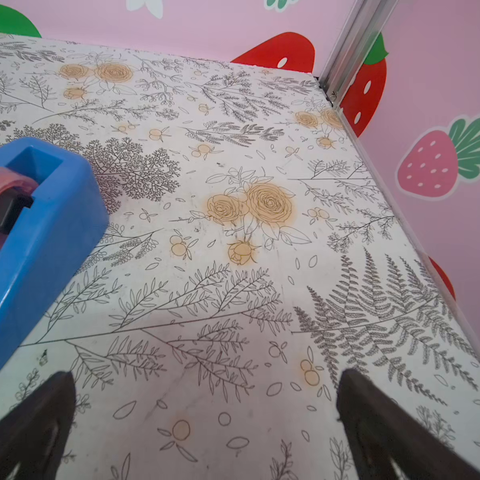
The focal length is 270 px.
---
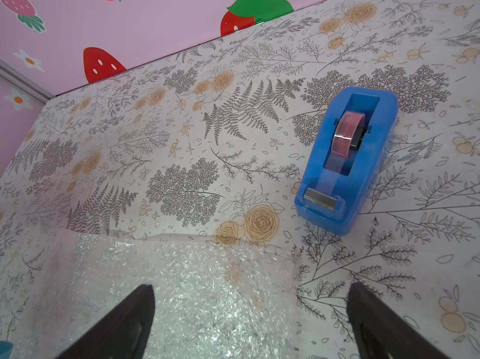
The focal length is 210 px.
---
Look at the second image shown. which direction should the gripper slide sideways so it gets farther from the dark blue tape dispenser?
left

